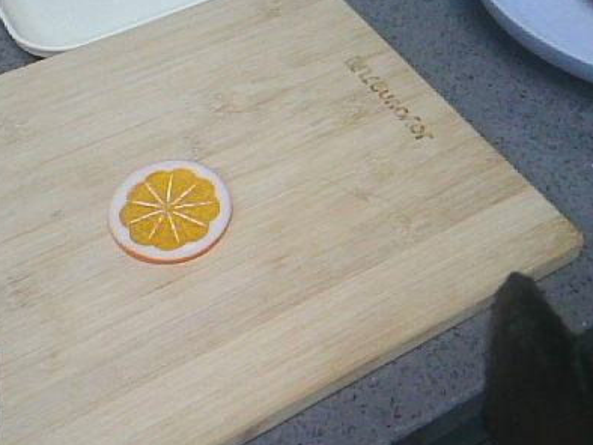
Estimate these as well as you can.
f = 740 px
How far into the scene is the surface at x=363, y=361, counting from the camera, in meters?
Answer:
0.306 meters
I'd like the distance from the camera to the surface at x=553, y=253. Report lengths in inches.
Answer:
13.3 inches
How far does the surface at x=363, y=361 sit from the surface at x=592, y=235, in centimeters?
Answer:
13.2 centimeters
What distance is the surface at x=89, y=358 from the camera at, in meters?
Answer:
0.302 meters
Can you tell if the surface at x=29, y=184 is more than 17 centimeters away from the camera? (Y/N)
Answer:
Y
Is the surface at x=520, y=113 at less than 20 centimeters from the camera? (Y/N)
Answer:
N
